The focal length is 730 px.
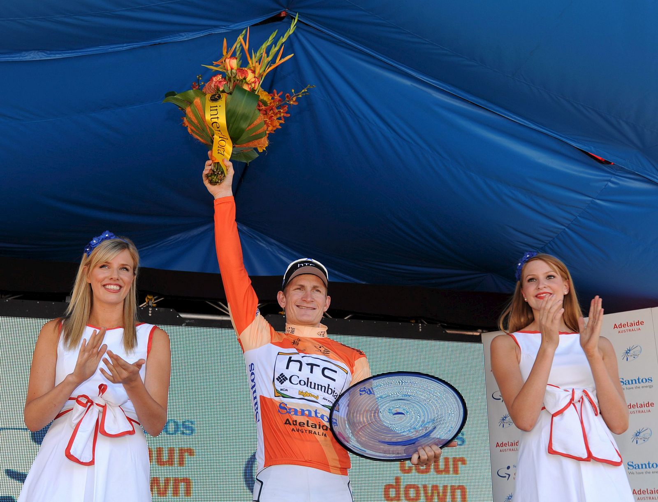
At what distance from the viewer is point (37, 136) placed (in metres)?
3.25

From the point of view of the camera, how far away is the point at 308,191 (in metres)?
3.97

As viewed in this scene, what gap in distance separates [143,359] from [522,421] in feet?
4.31

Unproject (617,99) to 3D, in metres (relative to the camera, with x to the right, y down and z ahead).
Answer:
(1.06, -0.56, 2.70)

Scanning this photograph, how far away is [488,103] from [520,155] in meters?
0.36

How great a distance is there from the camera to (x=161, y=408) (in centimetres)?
245

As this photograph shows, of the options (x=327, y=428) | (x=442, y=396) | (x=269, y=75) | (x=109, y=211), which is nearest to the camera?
(x=442, y=396)

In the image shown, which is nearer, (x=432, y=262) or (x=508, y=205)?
(x=508, y=205)

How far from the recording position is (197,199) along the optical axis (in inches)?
164

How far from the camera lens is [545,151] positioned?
319 cm

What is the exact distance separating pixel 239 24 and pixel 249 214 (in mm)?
1734

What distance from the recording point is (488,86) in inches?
112

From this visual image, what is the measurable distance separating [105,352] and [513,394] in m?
1.47

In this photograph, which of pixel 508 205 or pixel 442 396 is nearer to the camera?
pixel 442 396

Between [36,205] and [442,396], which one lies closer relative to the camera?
[442,396]

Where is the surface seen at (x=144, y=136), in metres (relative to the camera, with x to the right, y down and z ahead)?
(-0.87, -0.54, 3.44)

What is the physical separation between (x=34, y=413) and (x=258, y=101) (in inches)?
52.3

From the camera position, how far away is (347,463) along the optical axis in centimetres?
273

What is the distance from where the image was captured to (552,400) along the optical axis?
2617 mm

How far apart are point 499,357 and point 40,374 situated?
1.65 m

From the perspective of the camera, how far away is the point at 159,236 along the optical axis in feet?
14.8

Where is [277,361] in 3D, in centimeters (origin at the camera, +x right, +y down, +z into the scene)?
(-20, 43, 286)

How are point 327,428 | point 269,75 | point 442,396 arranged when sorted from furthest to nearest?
point 269,75, point 327,428, point 442,396
